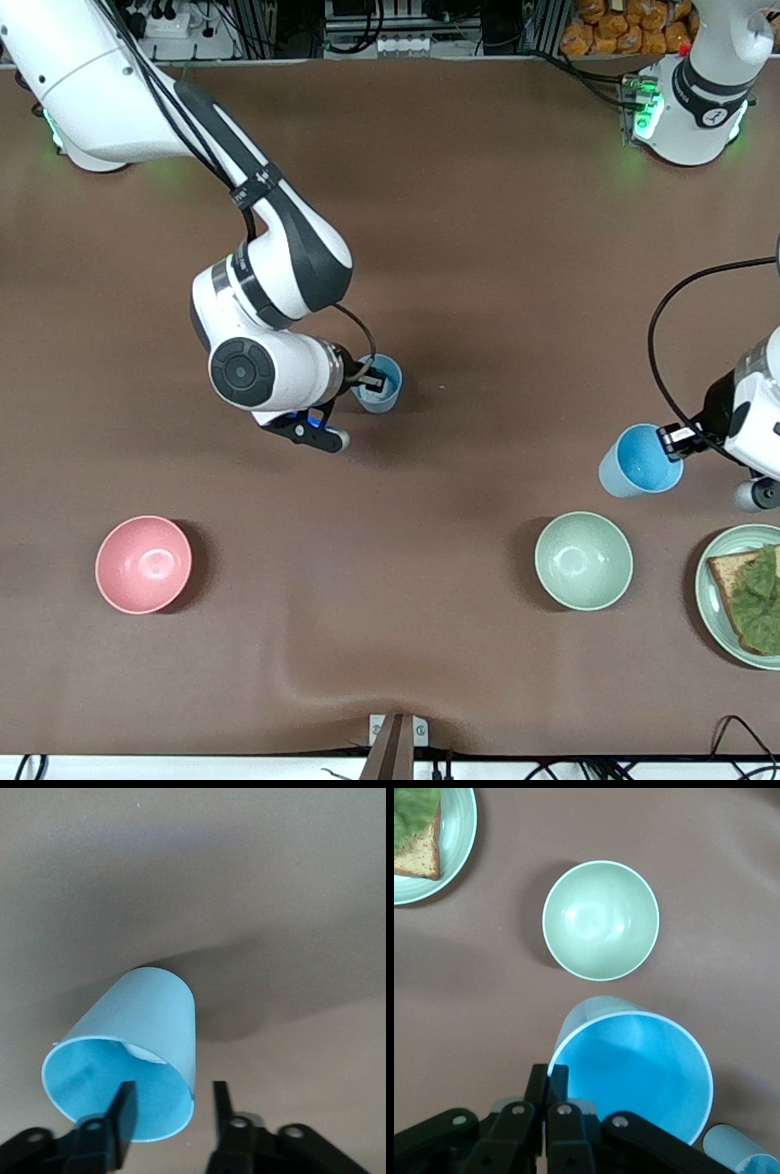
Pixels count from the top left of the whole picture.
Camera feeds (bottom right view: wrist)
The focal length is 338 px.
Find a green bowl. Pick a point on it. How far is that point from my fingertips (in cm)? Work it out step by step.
Where the fingertips would meet: pixel (549, 1096), depth ≈ 16.4 cm
Green bowl: pixel (600, 919), depth ≈ 42.3 cm
Ahead = object depth - fingertip depth = 42.3 - 16.4 = 25.9 cm
Right of the fingertips ≈ 4.8 cm
Down from the fingertips ≈ -12.4 cm
Straight-line distance = √(ahead² + right² + down²) = √(25.9² + 4.8² + (-12.4)²) = 29.1 cm
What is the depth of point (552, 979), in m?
0.436
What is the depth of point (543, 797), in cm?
40.2
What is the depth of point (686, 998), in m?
0.467
